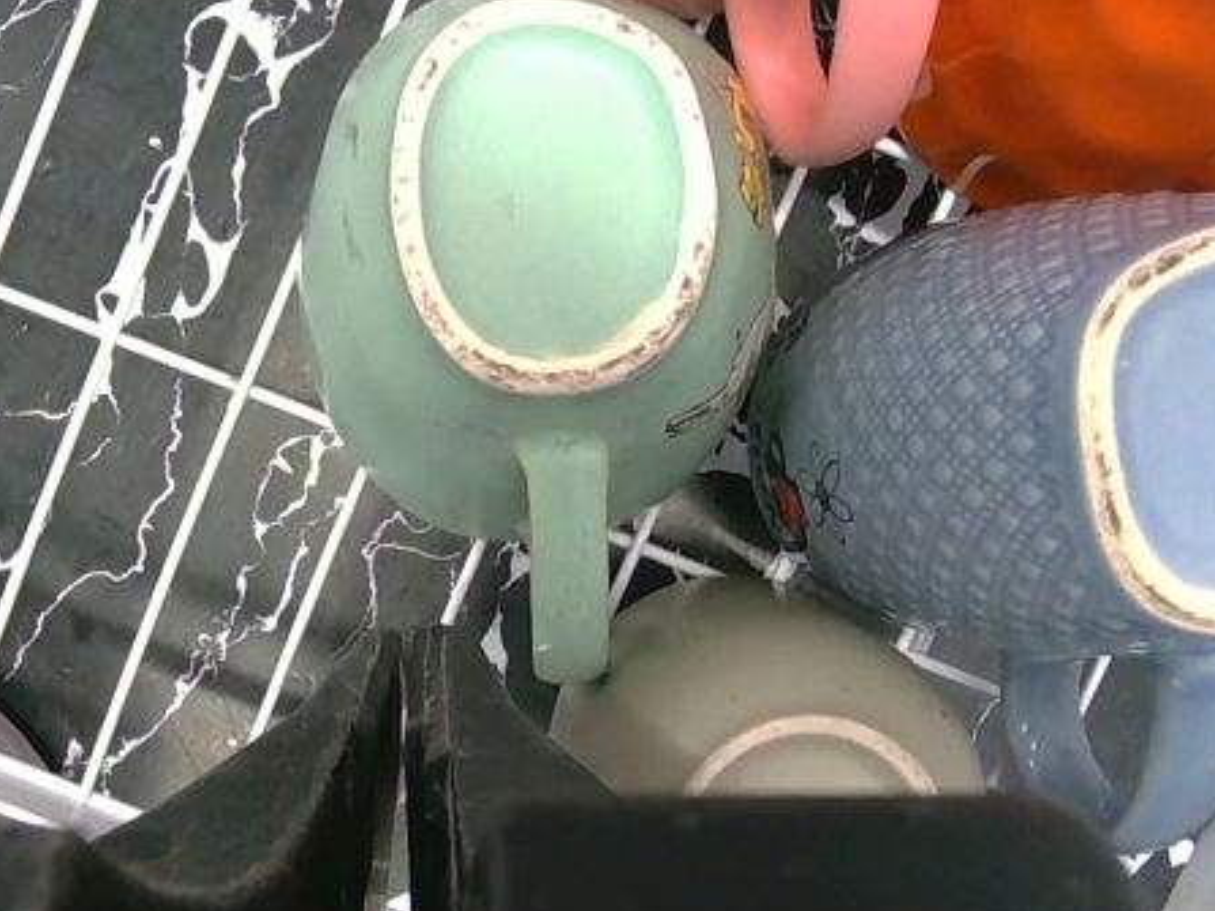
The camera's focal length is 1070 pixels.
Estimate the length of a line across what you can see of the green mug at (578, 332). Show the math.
True size ≈ 6.9 cm
Opposite edges: (314, 198), (733, 412)
Size in the image = √((733 − 314)² + (412 − 198)²) = 470 px
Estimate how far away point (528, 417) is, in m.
0.145
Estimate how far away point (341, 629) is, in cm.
24.6
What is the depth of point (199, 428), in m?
0.244
